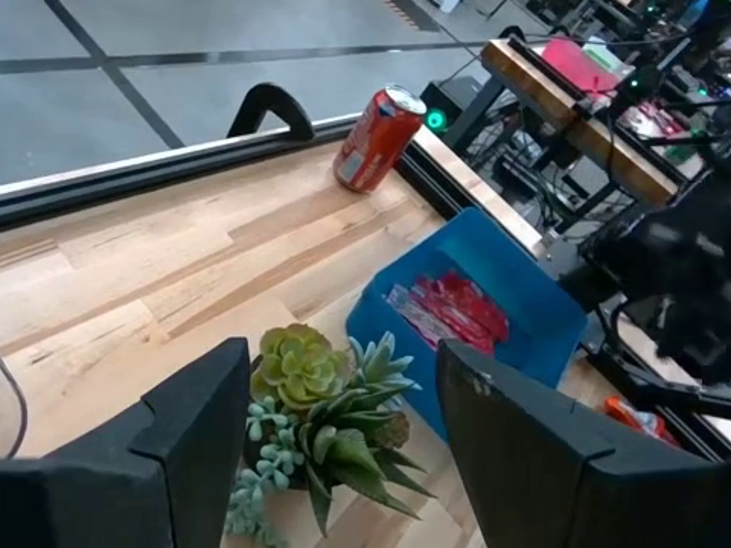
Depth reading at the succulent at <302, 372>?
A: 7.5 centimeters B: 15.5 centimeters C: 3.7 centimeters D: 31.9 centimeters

D

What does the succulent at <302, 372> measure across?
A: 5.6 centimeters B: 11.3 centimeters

A

